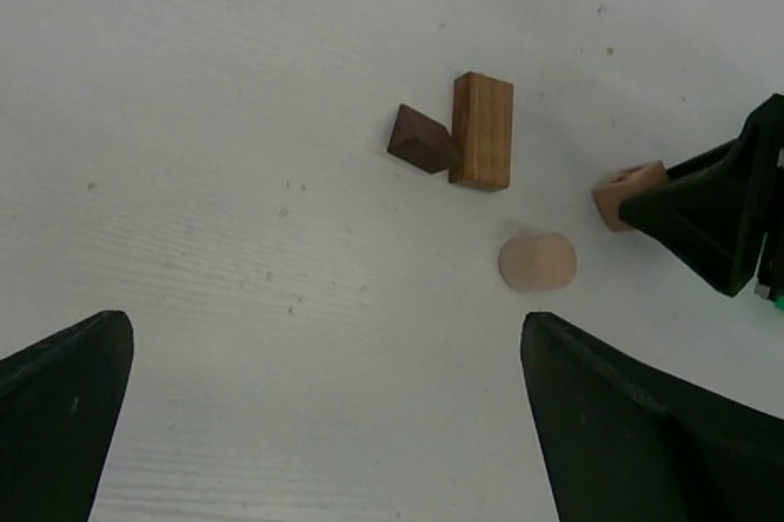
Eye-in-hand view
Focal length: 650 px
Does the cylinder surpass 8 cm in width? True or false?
false
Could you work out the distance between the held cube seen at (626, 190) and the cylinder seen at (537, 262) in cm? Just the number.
8.6
